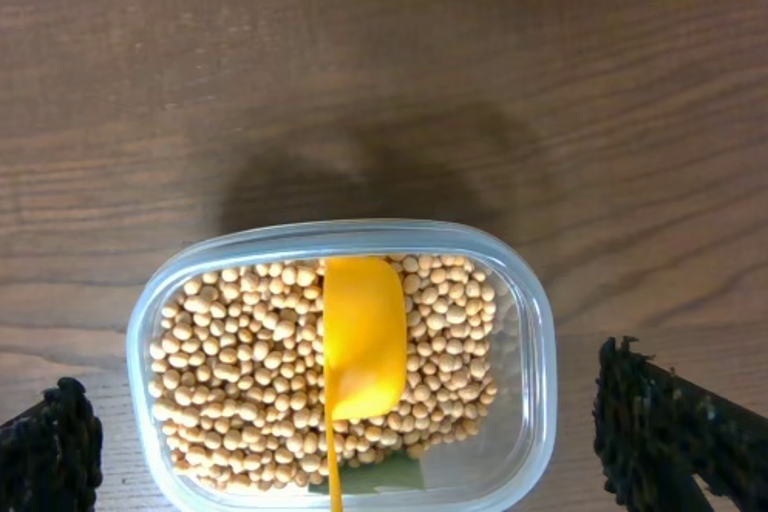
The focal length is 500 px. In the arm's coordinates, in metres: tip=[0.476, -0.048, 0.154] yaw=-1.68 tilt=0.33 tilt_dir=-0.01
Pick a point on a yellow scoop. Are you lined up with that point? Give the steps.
Yellow scoop: pixel (365, 296)
Spot straight below the gripper: (338, 294)
Offset right in the picture ≈ 0.010 m
Offset up in the picture ≈ -0.001 m
Picture right, in the arm's axes = (cos(yaw), sin(yaw)) = (cos(-1.68), sin(-1.68)) = (-0.109, -0.994)
Picture up, in the arm's axes = (-sin(yaw), cos(yaw)) = (0.994, -0.109)
Move = offset right × picture right + offset up × picture up = 0.010 × (-0.109, -0.994) + (-0.001) × (0.994, -0.109) = (-0.002, -0.010) m
Goal = tip + move = (0.476, -0.048) + (-0.002, -0.010) = (0.474, -0.058) m
Distance to move = √((-0.002)² + (-0.010)²) = 0.010 m
Lined up (within 0.02 m)? 0.010 < 0.02, so yes
